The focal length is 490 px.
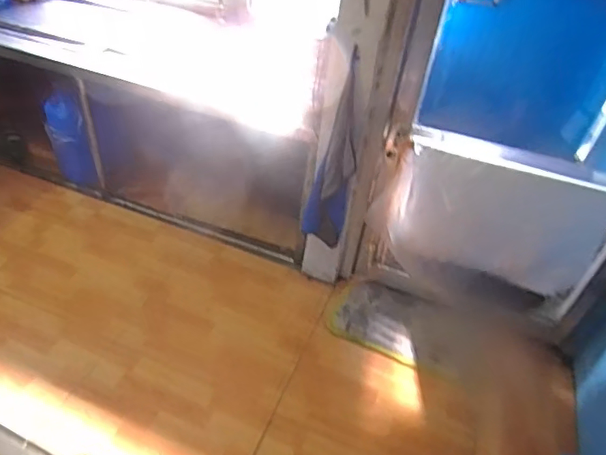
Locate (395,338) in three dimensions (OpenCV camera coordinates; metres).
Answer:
(0.353, 0.430, 1.904)

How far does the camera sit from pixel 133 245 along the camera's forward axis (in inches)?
83.74

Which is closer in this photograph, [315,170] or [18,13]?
[315,170]

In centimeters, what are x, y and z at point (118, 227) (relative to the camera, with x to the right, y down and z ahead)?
(-84.5, 0.0, 219.8)

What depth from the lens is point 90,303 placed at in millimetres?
1864

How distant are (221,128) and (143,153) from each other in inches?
17.12

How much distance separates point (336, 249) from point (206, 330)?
1.932 ft

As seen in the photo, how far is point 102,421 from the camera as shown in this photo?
149.9cm

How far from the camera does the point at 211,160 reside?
7.454 ft

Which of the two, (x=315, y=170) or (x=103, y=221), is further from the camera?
(x=103, y=221)

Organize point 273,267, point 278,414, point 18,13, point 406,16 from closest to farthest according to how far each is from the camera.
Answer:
point 406,16
point 278,414
point 273,267
point 18,13

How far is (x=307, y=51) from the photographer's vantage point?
2323 mm

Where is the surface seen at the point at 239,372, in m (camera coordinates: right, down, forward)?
(-0.222, 0.503, 1.679)

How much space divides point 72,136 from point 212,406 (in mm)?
1535

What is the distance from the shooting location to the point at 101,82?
2.150 metres

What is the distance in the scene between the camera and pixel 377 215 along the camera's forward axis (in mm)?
1823

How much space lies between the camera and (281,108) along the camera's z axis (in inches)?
86.10

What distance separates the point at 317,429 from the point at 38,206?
5.561 feet

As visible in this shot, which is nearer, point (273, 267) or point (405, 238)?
point (405, 238)

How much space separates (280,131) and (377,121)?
607 mm

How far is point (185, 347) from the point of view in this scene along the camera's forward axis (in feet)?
5.720

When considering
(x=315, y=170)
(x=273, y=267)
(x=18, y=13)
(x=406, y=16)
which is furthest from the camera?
(x=18, y=13)

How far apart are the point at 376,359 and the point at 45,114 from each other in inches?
74.39
